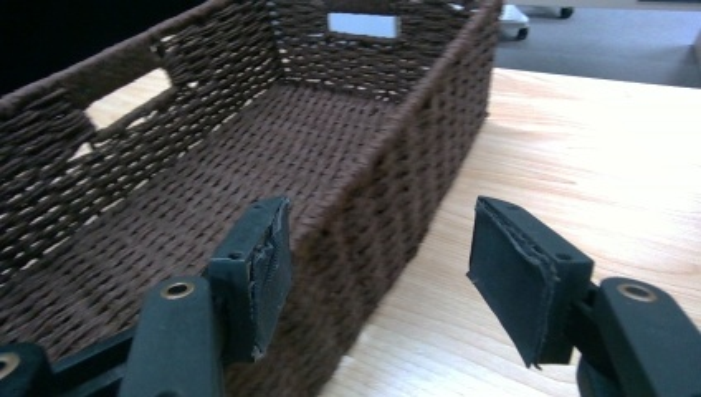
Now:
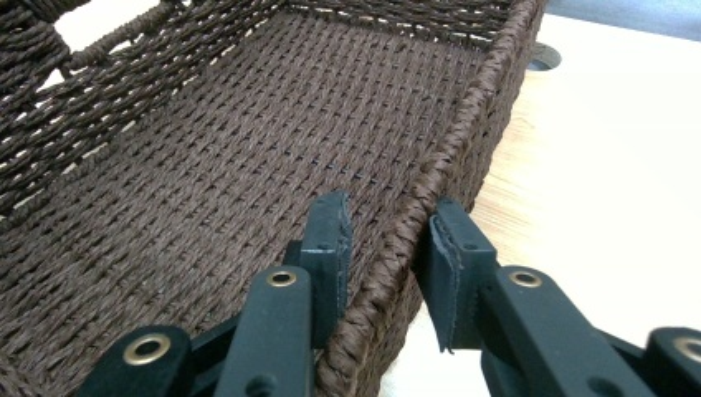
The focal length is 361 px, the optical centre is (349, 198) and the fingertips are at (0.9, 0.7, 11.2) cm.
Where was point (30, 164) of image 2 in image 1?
[59, 217]
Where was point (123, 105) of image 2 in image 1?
[137, 167]
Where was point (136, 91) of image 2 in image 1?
[148, 156]
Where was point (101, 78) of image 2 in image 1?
[120, 147]
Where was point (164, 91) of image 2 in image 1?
[172, 155]
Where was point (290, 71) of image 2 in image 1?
[278, 135]
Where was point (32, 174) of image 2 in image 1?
[60, 225]
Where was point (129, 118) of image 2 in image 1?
[142, 178]
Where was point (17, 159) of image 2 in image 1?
[49, 214]
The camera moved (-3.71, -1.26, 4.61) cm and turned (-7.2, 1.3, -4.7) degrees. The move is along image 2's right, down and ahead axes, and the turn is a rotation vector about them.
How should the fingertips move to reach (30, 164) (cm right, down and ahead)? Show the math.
Same point in image 1: (59, 217)
Lens distortion: too large to triangulate
Depth ~ 22.9 cm
Right of the camera ~ -20.5 cm
Down from the camera ~ -2.2 cm
Offset = (right, down, depth) - fingertips = (-20.5, -2.2, 22.9) - (0.9, 0.7, 11.2) = (-21.4, -2.9, 11.7) cm
Between the fingers? no
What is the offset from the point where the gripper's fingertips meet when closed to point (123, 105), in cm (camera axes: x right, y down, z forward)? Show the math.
Same point in image 1: (137, 167)
Lens distortion: small
With the camera's turn undone = (137, 167) rotated by (7.2, -1.3, 4.7) degrees = (126, 101)
Disparity in y = 101 - 105 = -4 px, too small to triangulate
Depth ~ 26.1 cm
Right of the camera ~ -16.6 cm
Down from the camera ~ -6.8 cm
Offset = (right, down, depth) - fingertips = (-16.6, -6.8, 26.1) - (0.9, 0.7, 11.2) = (-17.5, -7.5, 14.9) cm
Between the fingers? no
